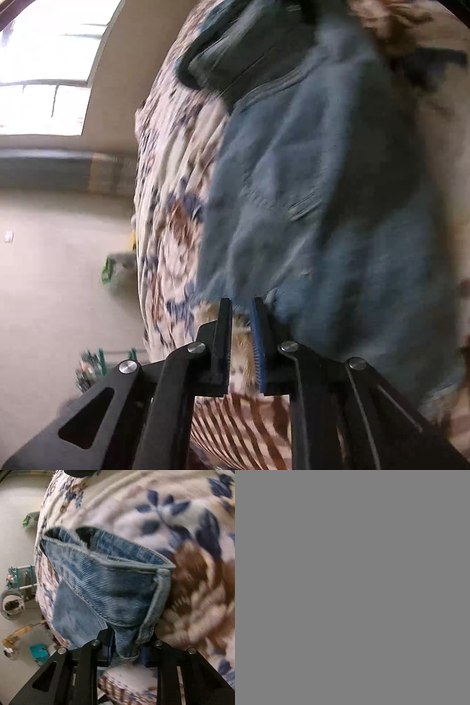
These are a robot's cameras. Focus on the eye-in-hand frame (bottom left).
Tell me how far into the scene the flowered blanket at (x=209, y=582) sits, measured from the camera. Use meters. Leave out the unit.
0.081

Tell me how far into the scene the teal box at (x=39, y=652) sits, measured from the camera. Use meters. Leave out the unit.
1.376

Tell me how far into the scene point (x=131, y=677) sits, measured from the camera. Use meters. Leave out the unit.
0.173

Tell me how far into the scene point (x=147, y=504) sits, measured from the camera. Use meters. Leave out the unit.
0.104

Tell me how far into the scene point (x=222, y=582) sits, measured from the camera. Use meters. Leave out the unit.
0.072

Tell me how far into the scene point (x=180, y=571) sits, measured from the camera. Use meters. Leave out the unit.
0.099

